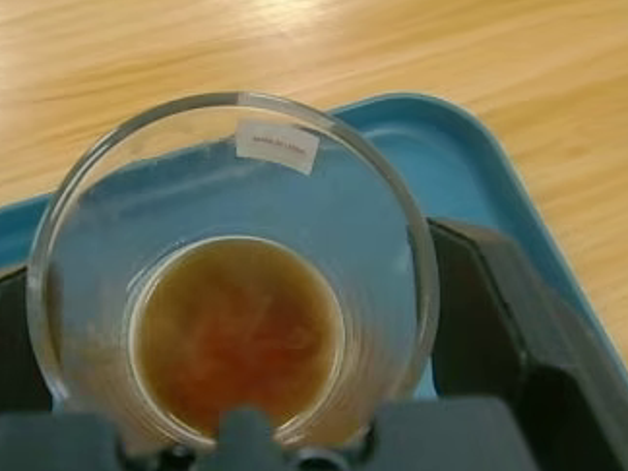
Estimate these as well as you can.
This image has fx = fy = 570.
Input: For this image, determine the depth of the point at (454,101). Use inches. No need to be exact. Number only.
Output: 9
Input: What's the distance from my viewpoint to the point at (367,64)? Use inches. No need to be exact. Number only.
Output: 10
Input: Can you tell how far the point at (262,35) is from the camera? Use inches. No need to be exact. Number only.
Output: 9
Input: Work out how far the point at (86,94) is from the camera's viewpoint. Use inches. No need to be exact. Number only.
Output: 9
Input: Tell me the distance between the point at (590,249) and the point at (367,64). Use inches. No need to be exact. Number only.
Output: 4
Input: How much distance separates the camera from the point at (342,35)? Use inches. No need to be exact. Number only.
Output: 10
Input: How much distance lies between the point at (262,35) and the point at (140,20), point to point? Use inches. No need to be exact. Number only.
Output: 2
